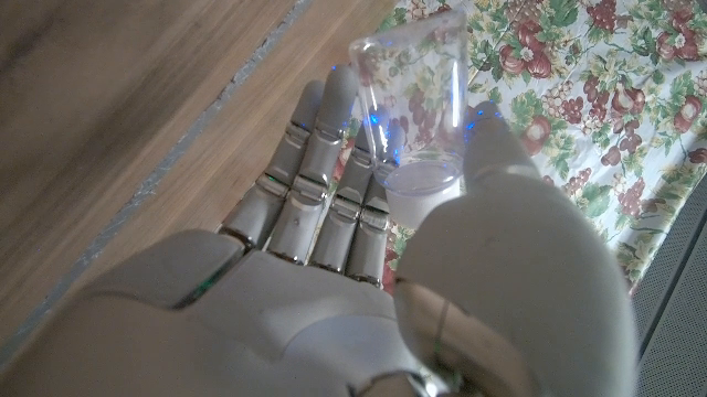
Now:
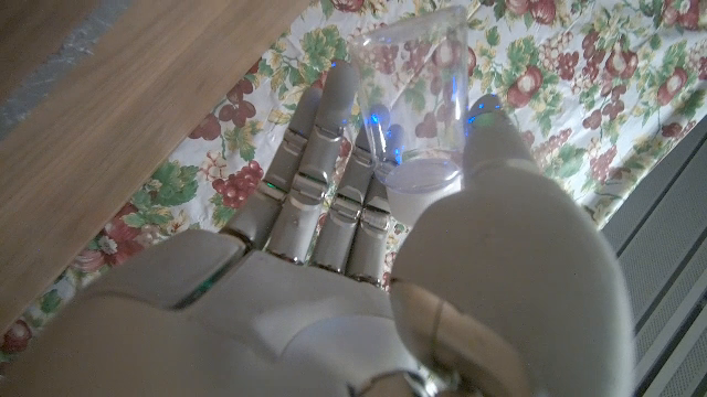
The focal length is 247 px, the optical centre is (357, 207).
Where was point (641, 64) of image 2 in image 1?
[648, 98]
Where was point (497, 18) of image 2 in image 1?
[496, 79]
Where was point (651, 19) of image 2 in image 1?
[648, 57]
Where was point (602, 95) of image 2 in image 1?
[615, 132]
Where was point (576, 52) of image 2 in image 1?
[579, 97]
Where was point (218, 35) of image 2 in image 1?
[251, 143]
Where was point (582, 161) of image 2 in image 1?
[609, 198]
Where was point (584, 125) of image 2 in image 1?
[604, 162]
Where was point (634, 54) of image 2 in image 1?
[639, 91]
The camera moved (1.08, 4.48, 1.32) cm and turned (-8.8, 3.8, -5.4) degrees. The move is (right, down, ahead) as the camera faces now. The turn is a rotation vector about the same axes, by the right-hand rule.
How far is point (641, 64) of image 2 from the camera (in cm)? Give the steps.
Same point in image 1: (648, 98)
Lens distortion: small, but non-square pixels can throw off triangulation
Estimated depth ≈ 57.9 cm
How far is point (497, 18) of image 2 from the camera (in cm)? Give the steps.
Same point in image 1: (496, 79)
Lens distortion: small, but non-square pixels can throw off triangulation
Estimated depth ≈ 50.2 cm
